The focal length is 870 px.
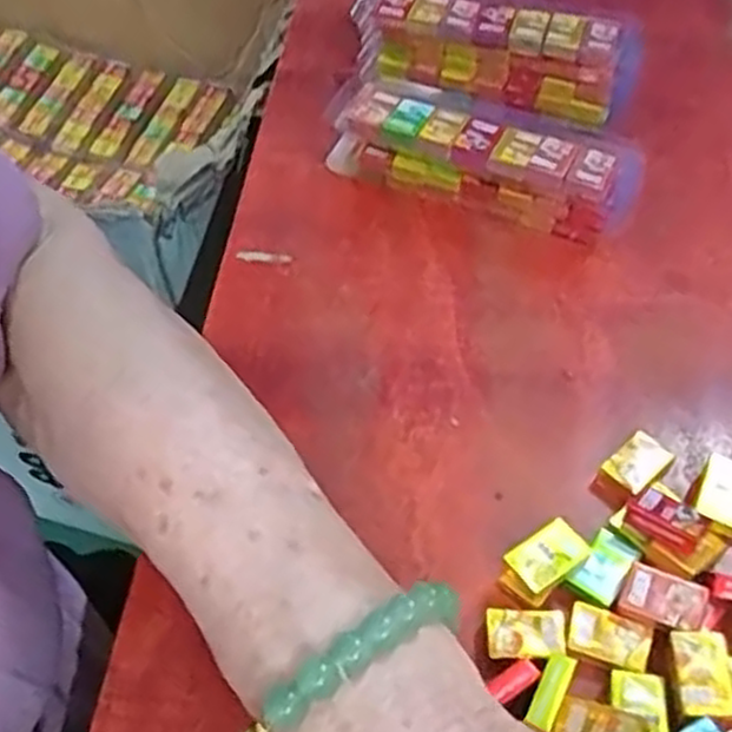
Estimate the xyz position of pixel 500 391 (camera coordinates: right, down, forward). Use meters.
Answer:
(0.054, 0.011, 0.344)

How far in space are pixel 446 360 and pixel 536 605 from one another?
4.52 inches

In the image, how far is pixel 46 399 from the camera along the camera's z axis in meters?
0.265

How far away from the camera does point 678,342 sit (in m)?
0.362

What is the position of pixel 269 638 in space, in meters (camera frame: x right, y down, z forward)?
(-0.023, 0.064, 0.202)

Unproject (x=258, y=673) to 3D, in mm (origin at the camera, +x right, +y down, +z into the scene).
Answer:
(-25, 73, 201)

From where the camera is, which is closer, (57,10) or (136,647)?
(136,647)

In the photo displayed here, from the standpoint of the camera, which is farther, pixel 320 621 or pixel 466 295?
pixel 466 295

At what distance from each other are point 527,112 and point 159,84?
1.710 ft

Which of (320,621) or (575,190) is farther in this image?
(575,190)

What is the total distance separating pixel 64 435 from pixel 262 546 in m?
0.080

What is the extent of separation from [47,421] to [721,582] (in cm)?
21.8

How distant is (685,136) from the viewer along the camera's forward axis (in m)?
0.469

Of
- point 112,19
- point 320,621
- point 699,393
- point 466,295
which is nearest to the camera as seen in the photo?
point 320,621

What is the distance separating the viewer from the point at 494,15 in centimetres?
43.7

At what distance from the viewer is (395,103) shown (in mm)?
402

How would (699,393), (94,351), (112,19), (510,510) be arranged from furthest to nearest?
1. (112,19)
2. (699,393)
3. (510,510)
4. (94,351)

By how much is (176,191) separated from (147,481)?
1.008ft

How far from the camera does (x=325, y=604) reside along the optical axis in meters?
0.206

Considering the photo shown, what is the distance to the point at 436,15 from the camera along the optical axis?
0.438 m

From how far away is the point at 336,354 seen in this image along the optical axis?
0.360 m

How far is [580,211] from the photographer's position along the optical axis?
0.383 metres

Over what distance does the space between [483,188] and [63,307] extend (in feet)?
0.679
